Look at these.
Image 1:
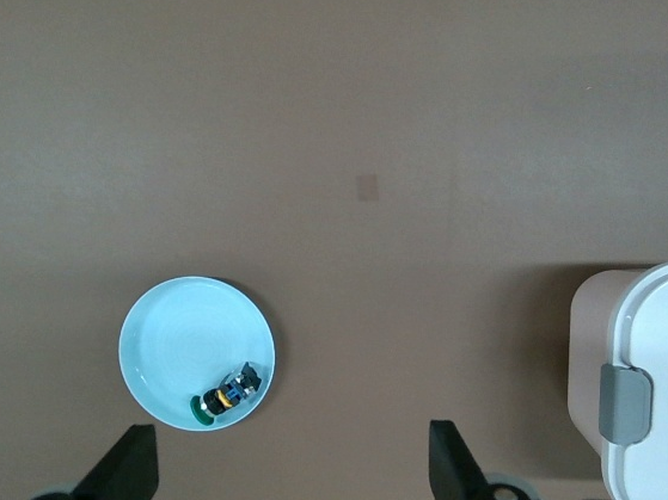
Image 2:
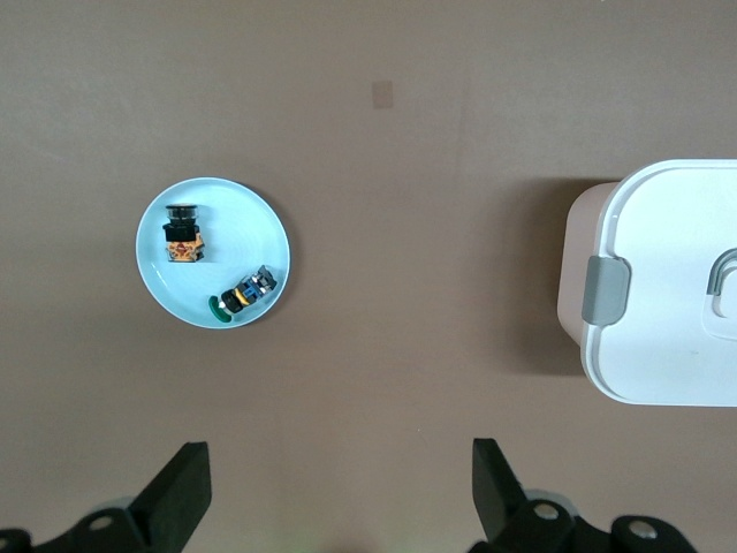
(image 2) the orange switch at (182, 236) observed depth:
51.5 cm
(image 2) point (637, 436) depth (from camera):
61.6 cm
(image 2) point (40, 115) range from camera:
51.5 cm
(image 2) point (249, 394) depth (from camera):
59.8 cm
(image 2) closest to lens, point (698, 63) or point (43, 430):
Point (698, 63)
